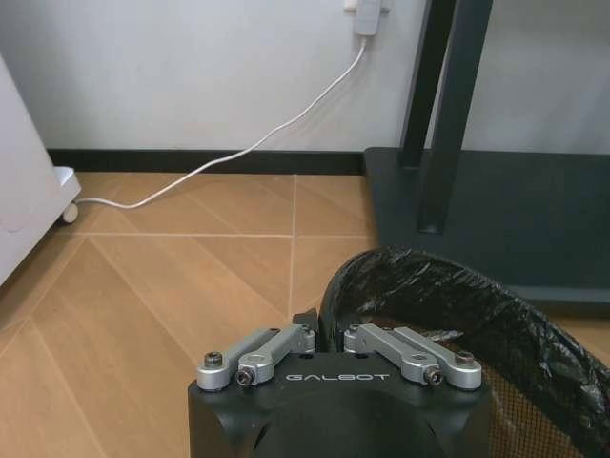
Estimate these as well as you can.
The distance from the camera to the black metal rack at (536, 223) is 64.0 centimetres.
